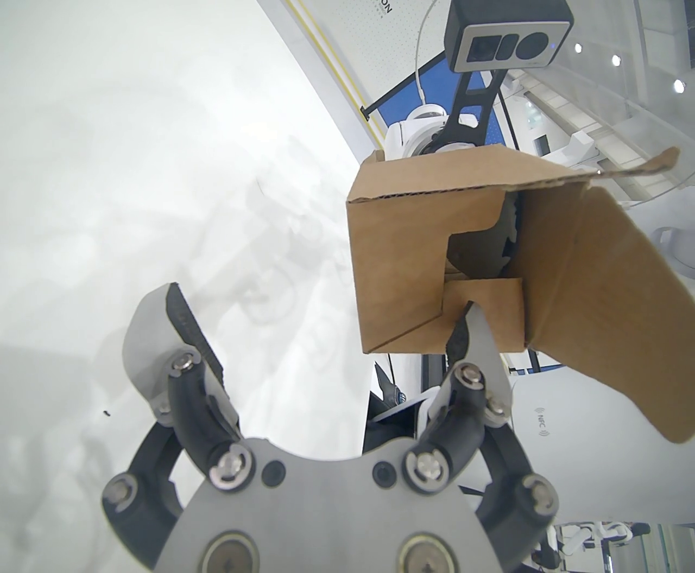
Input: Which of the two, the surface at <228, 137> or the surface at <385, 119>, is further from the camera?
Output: That would be the surface at <385, 119>.
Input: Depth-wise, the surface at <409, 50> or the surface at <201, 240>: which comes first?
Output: The surface at <201, 240> is closest.
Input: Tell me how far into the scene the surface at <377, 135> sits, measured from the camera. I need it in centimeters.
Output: 287.5 cm.
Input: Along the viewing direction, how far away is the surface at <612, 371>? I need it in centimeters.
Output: Maybe 7.9 cm.
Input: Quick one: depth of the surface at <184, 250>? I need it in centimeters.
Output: Around 21.8 cm.
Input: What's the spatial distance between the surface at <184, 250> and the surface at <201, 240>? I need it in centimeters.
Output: It comes to 2.0 cm.
